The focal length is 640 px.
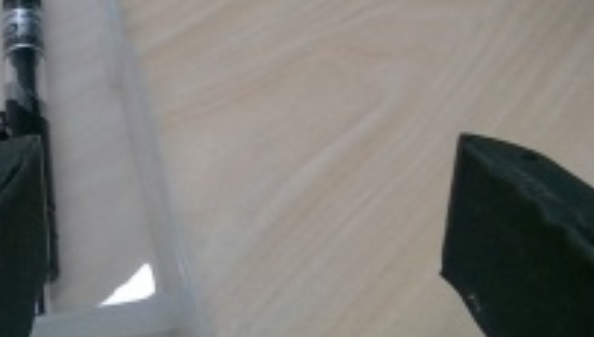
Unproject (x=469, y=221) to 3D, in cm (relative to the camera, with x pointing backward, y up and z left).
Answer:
(-10.2, -0.8, -2.5)

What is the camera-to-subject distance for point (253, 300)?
0.529 feet

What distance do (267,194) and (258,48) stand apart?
0.056 metres

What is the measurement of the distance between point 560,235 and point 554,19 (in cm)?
20.0

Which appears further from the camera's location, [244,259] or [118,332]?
[244,259]

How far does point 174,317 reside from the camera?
0.153 meters

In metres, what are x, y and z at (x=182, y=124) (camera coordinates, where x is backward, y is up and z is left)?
(-0.184, 0.013, 0.034)

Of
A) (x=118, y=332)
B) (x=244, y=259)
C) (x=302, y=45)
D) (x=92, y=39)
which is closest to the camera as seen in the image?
(x=118, y=332)

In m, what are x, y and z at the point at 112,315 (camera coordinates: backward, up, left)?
(-0.148, -0.035, 0.044)

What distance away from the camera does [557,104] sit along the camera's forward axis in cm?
23.3

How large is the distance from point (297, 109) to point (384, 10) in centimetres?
6.2

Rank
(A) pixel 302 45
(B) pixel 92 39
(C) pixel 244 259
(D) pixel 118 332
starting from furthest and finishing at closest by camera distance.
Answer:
(A) pixel 302 45 → (B) pixel 92 39 → (C) pixel 244 259 → (D) pixel 118 332

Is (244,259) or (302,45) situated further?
(302,45)

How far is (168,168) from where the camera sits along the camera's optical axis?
0.573ft

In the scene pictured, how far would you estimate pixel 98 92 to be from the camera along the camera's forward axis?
181mm

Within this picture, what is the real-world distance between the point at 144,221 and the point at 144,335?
0.030 m

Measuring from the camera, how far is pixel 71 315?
0.145 meters

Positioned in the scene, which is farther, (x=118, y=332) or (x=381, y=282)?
(x=381, y=282)

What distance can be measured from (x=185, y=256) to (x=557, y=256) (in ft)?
0.329

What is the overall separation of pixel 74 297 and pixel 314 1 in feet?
0.444

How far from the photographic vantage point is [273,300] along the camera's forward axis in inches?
6.42

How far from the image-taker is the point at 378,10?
23.5 cm

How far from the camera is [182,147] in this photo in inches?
7.07
